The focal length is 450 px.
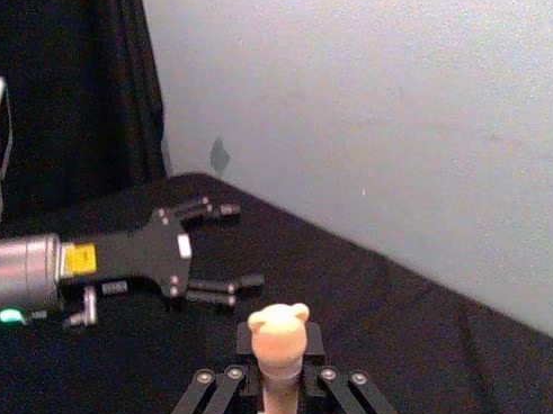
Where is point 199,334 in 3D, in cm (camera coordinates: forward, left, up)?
(45.0, 7.8, -13.0)

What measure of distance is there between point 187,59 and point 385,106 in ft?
1.436

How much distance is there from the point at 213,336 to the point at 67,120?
641mm

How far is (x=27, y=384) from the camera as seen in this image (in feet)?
1.287

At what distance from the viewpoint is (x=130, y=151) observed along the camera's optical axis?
3.033 ft

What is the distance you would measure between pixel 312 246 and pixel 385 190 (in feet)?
0.409

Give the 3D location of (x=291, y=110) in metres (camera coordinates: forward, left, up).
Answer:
(0.624, -0.020, 0.136)

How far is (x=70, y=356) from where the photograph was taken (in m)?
0.425

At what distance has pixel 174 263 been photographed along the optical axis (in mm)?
335

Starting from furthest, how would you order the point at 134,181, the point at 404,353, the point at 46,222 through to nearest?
1. the point at 134,181
2. the point at 46,222
3. the point at 404,353

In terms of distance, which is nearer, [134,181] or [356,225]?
[356,225]

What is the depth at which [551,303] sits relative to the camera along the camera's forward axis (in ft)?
1.401

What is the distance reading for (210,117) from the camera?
0.798 m

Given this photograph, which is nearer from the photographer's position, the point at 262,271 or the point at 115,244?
the point at 115,244

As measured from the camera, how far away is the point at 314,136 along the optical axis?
60.4 cm

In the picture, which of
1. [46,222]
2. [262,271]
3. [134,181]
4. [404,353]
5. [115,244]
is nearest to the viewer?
[115,244]

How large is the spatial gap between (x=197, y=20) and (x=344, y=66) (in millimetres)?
327

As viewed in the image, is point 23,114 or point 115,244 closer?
point 115,244

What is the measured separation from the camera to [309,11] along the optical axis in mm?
541

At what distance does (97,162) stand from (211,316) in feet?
1.996

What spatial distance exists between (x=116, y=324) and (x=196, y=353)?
0.104m

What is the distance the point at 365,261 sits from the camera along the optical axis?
55.5 cm

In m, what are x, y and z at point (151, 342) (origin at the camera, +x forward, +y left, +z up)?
(0.441, 0.125, -0.136)
